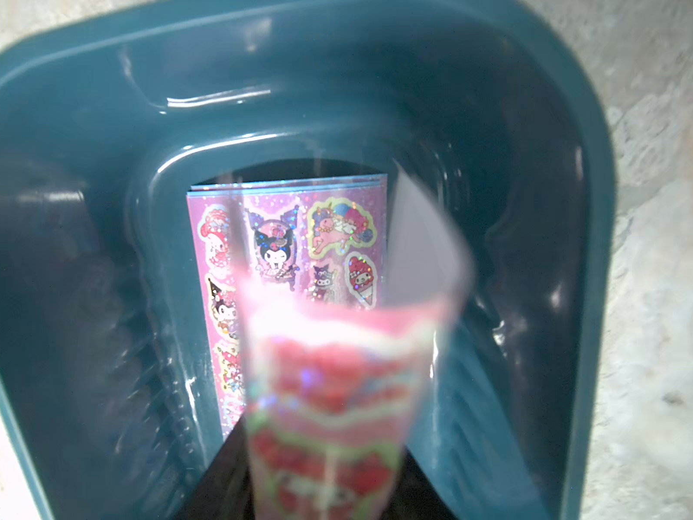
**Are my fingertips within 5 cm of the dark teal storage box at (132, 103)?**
no

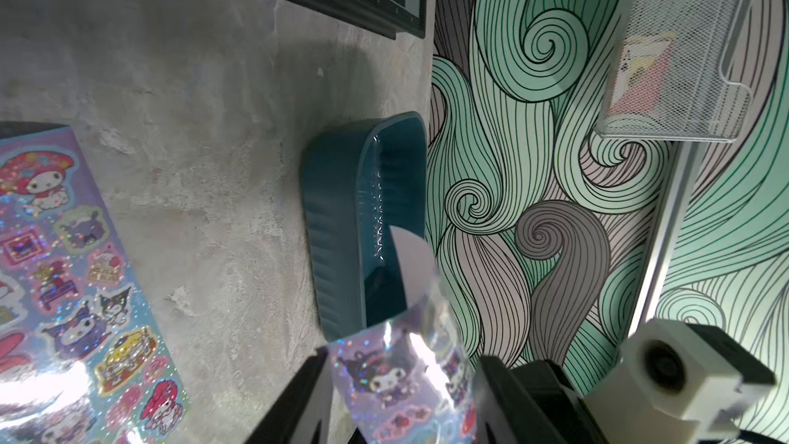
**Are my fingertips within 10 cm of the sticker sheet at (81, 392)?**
no

